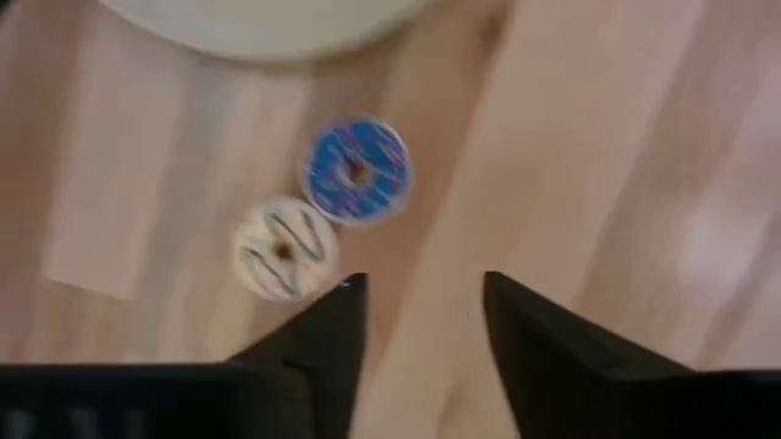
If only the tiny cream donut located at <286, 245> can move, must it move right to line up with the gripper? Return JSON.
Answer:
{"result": true}
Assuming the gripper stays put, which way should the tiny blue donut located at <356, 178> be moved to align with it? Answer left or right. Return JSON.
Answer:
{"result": "right"}
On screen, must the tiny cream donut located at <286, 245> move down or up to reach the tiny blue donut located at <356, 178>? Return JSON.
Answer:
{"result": "up"}
